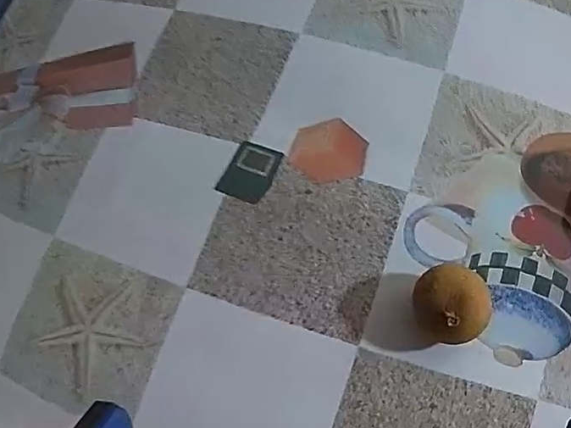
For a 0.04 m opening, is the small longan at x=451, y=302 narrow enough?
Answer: Yes
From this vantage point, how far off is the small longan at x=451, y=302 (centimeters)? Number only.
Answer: 16.0
